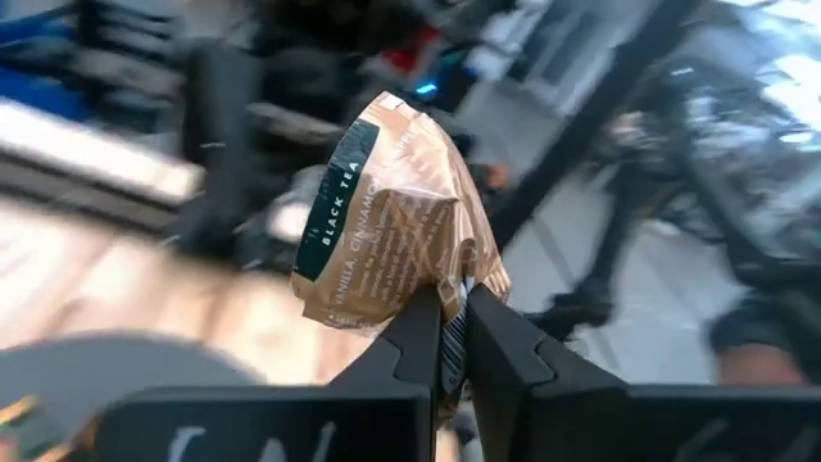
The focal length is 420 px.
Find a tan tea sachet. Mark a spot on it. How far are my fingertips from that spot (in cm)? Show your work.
Where the fingertips would meet: at (452, 307), depth ≈ 11.0 cm
Tan tea sachet: at (391, 211), depth ≈ 9.9 cm
Ahead = object depth - fingertip depth = 9.9 - 11.0 = -1.1 cm
Right of the fingertips ≈ -1.5 cm
Down from the fingertips ≈ -2.5 cm
Straight-line distance = √(ahead² + right² + down²) = √((-1.1)² + (-1.5)² + (-2.5)²) = 3.1 cm
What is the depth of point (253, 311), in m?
0.546
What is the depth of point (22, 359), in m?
0.381
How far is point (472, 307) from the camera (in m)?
0.090
